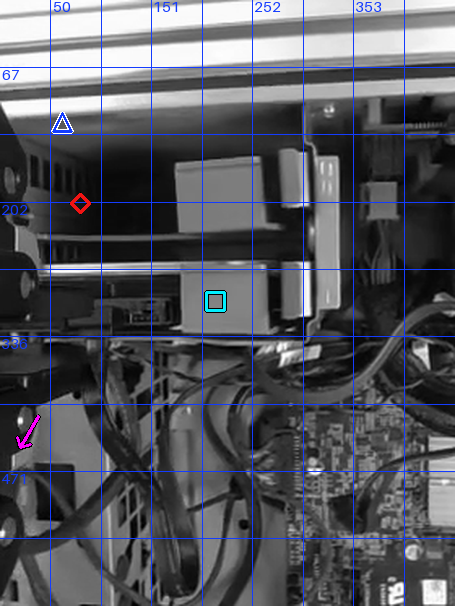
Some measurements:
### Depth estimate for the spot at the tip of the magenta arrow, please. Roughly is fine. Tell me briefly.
The camera is 0.11 meters from the spot at the tip of the magenta arrow.

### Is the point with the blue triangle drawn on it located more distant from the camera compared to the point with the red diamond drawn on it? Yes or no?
no

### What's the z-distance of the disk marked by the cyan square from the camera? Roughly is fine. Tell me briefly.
Estimated at 0.19 meters.

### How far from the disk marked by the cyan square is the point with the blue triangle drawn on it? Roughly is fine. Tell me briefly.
Around 0.08 meters, point to point.

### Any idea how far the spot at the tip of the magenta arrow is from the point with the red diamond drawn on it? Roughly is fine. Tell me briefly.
Just about 0.19 meters.

